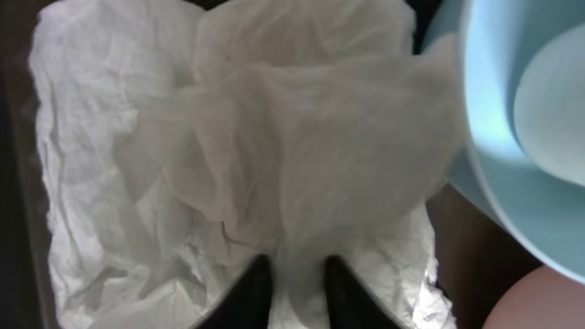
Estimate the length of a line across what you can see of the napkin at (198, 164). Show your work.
Real span ≈ 13.4 cm
Opposite edges: (41, 164), (449, 164)
Span in pixels = 449 − 41 = 408 px
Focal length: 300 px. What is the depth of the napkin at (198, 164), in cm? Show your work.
Distance from the camera = focal length × real span / span in pixels = 300 × 13.4 / 408 = 9.9 cm
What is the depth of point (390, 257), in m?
0.101
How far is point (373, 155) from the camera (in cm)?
9.5
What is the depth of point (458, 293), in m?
0.128
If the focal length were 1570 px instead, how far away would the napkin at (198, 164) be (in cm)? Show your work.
Distance from the camera = focal length × real span / span in pixels = 1570 × 13.4 / 408 = 51.6 cm
